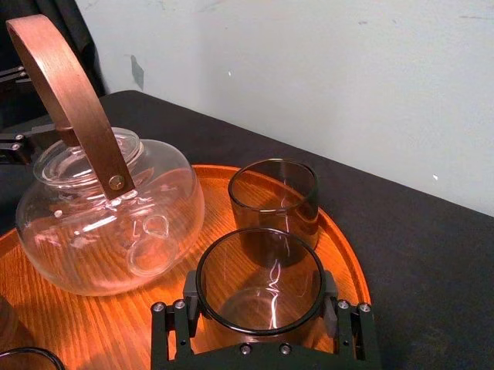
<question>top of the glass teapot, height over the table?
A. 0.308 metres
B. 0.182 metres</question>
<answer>B. 0.182 metres</answer>
